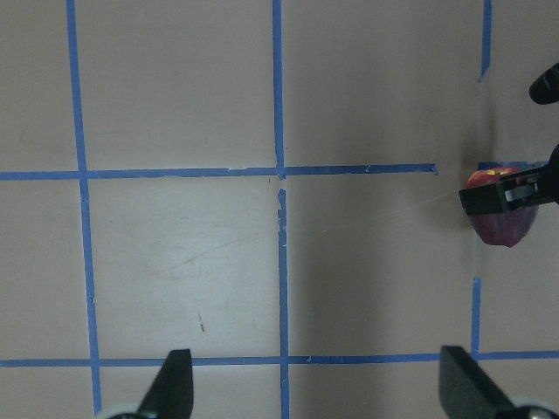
**State whether the apple at pixel [503, 229] appears left or right of the gripper.**
right

**Say the depth of the apple at pixel [503, 229]. Use m. Digits only.**
0.428

